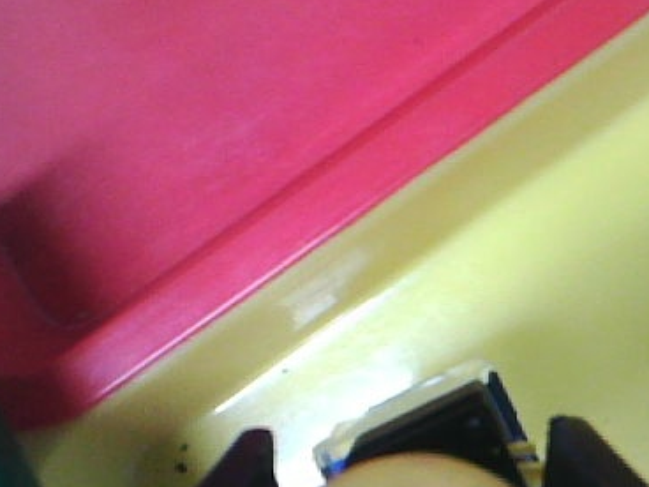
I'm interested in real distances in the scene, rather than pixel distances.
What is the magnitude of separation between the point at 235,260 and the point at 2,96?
0.097m

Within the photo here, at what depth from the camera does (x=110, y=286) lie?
237 mm

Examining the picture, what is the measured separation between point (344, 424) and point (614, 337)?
0.070m

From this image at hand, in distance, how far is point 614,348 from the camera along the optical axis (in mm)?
205

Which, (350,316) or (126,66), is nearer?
(350,316)

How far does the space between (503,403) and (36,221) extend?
0.134 meters

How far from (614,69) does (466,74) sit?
0.129 feet

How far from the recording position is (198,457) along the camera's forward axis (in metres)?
0.220

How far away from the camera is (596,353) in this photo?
206 mm

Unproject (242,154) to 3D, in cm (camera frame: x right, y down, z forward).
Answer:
(-2.2, -2.4, 23.4)

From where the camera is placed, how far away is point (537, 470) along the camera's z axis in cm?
13.2

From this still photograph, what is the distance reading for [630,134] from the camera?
21.0 centimetres

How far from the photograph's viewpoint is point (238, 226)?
7.78 inches

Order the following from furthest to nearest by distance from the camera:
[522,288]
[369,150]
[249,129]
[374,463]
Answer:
[249,129], [522,288], [369,150], [374,463]

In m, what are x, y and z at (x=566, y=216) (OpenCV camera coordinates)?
(0.061, -0.007, 0.212)

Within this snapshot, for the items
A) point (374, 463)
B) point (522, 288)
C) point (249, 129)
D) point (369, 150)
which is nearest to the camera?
point (374, 463)

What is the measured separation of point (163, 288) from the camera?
0.200m

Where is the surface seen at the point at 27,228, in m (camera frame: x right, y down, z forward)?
(-0.079, -0.004, 0.244)

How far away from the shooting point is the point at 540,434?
0.674 ft

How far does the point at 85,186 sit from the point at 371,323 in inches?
3.42

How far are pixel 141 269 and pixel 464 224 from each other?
86 mm

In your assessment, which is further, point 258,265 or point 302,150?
point 302,150

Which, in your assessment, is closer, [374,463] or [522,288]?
[374,463]
